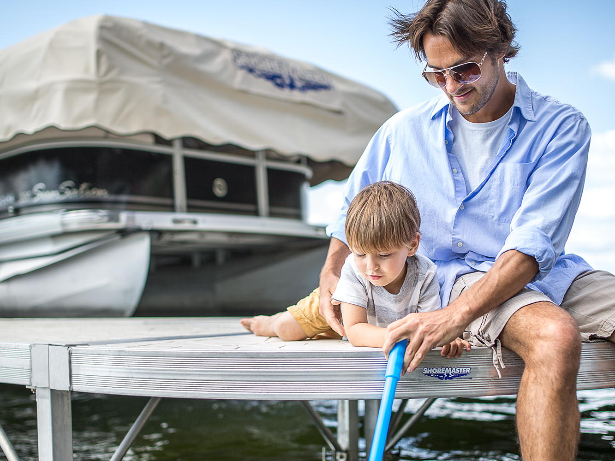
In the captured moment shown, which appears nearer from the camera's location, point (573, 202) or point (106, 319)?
point (573, 202)

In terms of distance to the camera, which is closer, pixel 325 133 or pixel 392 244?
pixel 392 244

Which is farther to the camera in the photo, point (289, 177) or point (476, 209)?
point (289, 177)

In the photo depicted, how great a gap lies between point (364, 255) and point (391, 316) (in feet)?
0.68

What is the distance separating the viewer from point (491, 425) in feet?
10.9

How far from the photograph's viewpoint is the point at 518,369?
1.50 metres

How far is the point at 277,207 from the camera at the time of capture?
228 inches

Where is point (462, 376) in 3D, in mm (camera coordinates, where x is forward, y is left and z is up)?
(1469, -377, -356)

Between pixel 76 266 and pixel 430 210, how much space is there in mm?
3702

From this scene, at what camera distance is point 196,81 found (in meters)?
4.85

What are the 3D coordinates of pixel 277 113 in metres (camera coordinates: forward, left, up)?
(5.26, 0.26, 1.01)

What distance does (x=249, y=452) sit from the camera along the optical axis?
285 centimetres

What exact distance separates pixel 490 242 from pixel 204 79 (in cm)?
368

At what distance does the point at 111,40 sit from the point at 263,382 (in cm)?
380

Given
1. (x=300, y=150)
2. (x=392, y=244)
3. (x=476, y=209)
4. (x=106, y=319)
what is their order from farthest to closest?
(x=300, y=150) > (x=106, y=319) > (x=476, y=209) > (x=392, y=244)

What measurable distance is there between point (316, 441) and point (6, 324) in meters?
1.64

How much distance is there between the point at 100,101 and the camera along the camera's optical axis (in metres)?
4.31

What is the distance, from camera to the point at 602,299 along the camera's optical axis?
161cm

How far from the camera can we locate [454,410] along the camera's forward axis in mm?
3796

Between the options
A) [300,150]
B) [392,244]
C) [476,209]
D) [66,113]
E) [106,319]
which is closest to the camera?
[392,244]

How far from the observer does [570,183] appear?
5.25ft

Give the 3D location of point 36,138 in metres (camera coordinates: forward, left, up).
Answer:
(4.99, 2.19, 0.74)

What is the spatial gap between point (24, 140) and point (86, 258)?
1191 mm
